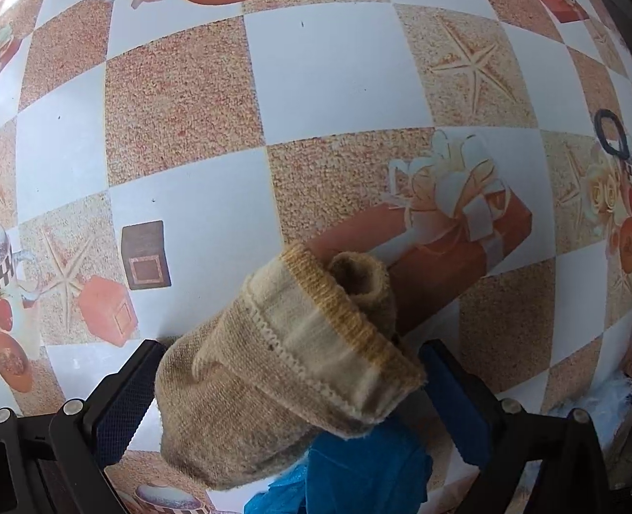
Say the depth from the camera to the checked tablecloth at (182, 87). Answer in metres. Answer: approx. 0.093 metres
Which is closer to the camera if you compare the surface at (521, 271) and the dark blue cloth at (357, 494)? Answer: the dark blue cloth at (357, 494)
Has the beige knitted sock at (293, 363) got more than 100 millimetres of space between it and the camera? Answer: no
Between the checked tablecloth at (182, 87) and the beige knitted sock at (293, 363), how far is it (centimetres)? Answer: approx. 10.5 centimetres
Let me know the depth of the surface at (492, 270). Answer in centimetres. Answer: approx. 11.3 centimetres
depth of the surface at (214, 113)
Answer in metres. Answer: approx. 0.096 metres
